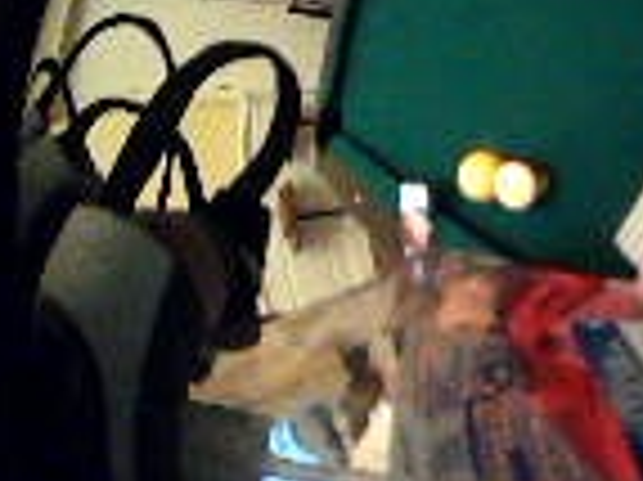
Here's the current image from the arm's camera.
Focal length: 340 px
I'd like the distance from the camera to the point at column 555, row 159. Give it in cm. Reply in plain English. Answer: Looks like 29.6 cm.
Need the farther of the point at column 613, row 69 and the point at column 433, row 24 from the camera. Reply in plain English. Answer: I'd go with the point at column 433, row 24.
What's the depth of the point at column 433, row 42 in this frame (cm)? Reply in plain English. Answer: 49.3 cm, roughly.
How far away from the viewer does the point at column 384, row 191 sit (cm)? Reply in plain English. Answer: Depth: 64.3 cm.
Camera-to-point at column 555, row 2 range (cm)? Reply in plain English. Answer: The camera is 25.5 cm from the point at column 555, row 2.
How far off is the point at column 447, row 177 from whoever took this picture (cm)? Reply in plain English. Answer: Roughly 49.5 cm.
